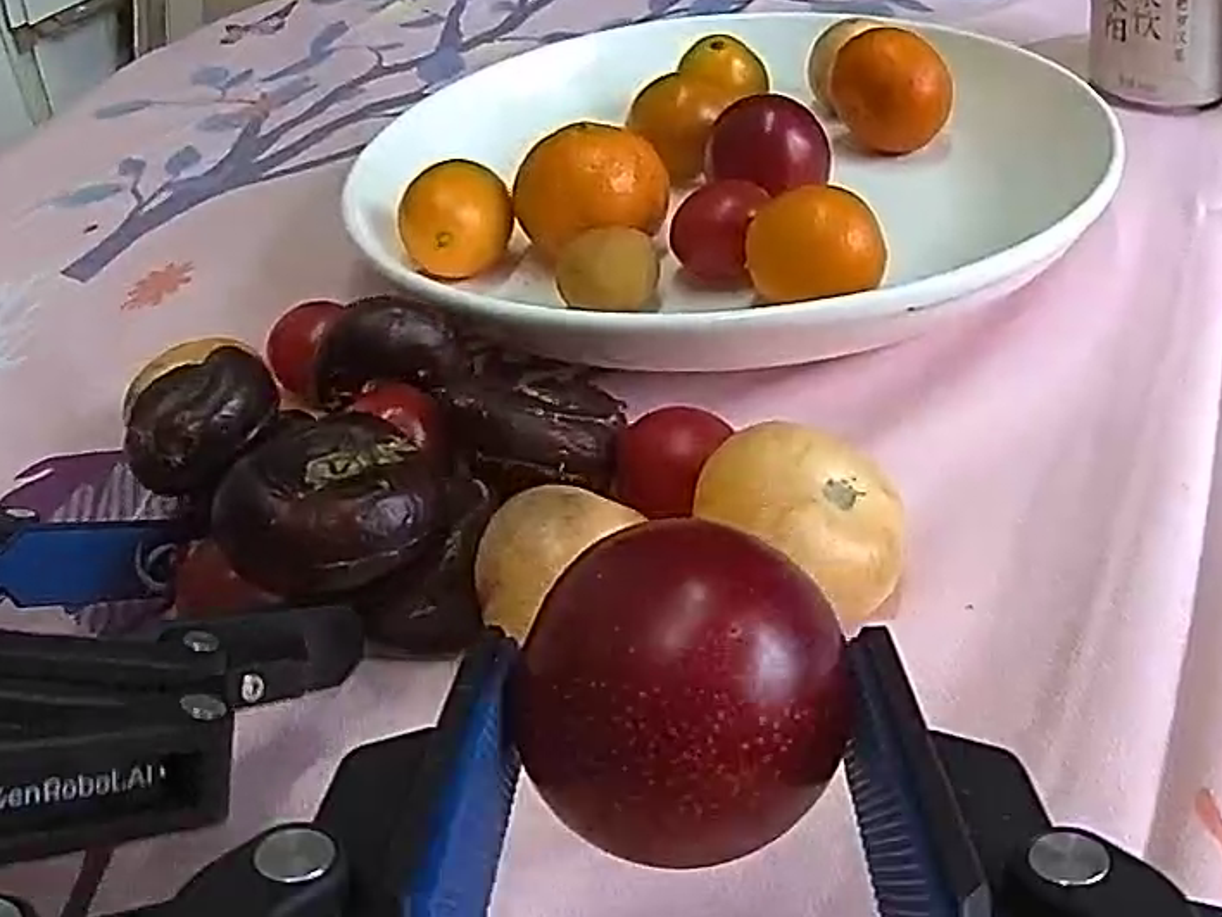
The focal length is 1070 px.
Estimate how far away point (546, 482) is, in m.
0.23
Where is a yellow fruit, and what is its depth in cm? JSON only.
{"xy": [786, 486], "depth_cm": 19.8}
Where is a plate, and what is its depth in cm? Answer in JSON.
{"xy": [979, 213], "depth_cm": 33.6}
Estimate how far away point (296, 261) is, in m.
0.37
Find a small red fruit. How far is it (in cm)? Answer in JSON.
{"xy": [680, 688], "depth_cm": 10.3}
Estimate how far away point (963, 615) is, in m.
0.21
